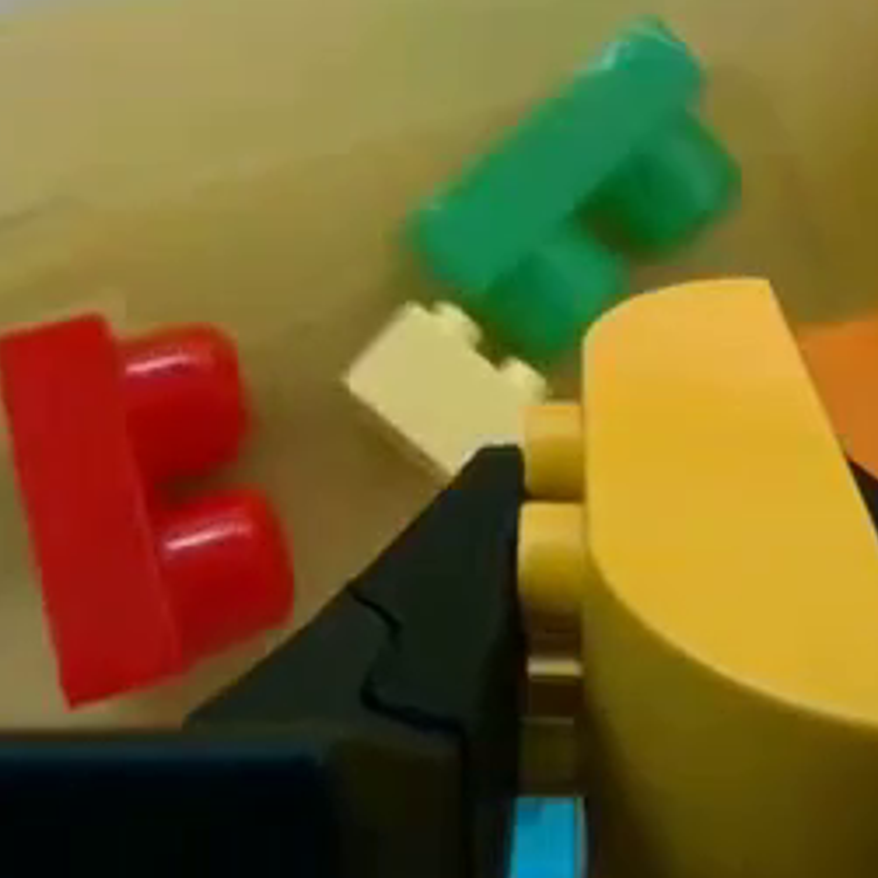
Which side of the green block @ (x=606, y=180) needs a block so the orange block @ (x=862, y=351) can't slide sideways into it, left or right, from the camera's view? Format: JSON
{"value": "right"}
If someone blew on the red two-stud block @ (x=162, y=575) from the side facing away from the middle of the photo, which way would it drift in the image, right or left? Format: JSON
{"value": "right"}
If a robot told to pick up whichever of the orange block @ (x=862, y=351) or the green block @ (x=606, y=180) is on the left grabbed the wrong one, which did it grab? Format: JSON
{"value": "the orange block"}
If the camera had to face away from the red two-stud block @ (x=162, y=575), which way would it rotate, left or right? Format: JSON
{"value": "right"}
